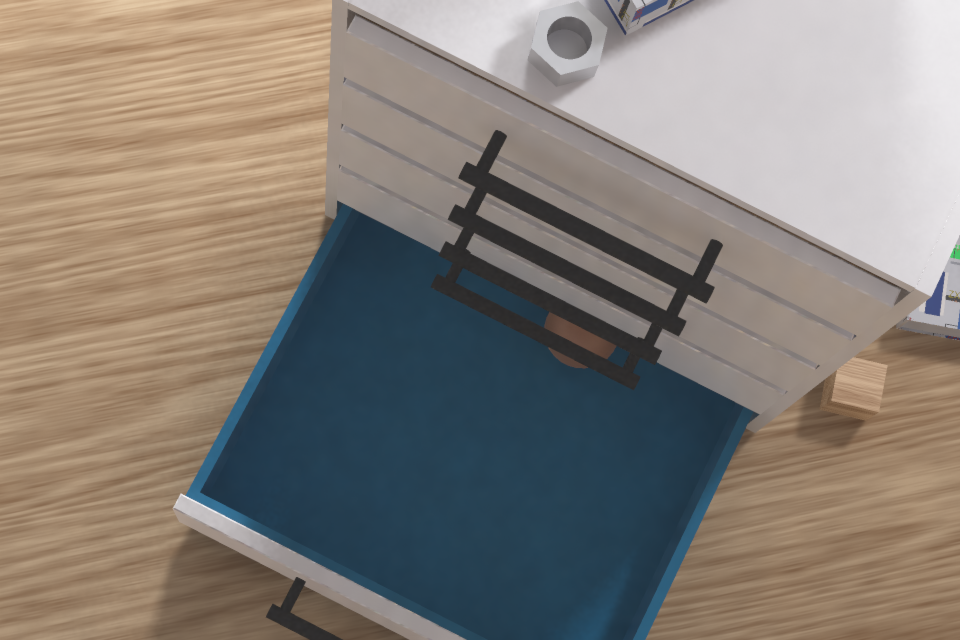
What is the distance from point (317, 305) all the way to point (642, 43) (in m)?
0.486

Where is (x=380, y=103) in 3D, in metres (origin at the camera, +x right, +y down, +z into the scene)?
(-0.060, -0.131, 1.257)

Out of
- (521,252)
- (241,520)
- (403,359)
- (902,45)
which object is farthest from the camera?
(403,359)

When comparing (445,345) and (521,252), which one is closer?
(521,252)

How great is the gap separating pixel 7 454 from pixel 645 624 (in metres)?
0.489

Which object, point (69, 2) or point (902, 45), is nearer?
point (902, 45)

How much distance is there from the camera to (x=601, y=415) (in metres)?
1.580

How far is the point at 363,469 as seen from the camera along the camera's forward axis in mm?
1556

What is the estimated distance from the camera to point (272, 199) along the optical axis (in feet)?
5.278

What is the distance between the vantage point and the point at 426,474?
1.559 meters

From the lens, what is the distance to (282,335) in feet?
4.956

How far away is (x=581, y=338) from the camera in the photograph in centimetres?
153.6

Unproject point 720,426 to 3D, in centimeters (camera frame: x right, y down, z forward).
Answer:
(18.3, 8.1, 158.6)

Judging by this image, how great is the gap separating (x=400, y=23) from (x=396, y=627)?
1.669ft

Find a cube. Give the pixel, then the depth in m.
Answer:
(855,389), 1.575 m

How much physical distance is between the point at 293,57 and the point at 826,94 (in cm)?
58.2

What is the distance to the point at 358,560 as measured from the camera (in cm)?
154.1

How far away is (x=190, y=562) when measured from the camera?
1.544 m
